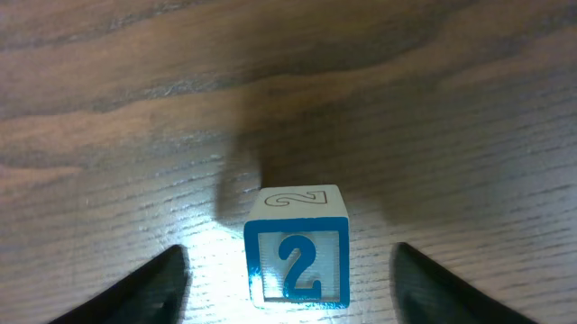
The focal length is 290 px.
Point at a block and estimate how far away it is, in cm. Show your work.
Location: (297, 223)
Opposite edges: (245, 248), (348, 246)
Apparent size = √((348 − 245)² + (248 − 246)²) = 103 px
Real size ≈ 2.9 cm
Depth = focal length × real size ÷ apparent size = 290 × 2.9 ÷ 103 = 8.2 cm
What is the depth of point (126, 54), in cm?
10.4
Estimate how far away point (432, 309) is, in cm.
6.6
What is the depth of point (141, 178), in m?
0.113
